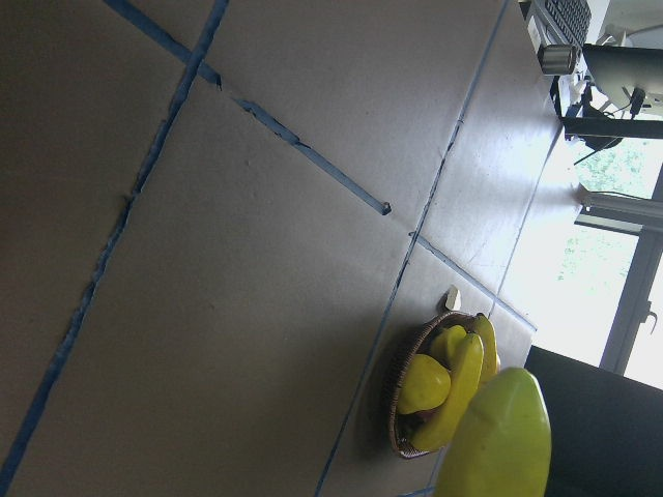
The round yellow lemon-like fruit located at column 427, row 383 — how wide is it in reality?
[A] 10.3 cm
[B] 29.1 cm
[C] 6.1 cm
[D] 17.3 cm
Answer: C
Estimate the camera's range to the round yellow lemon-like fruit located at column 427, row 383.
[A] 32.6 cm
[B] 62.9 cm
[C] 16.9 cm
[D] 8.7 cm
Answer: B
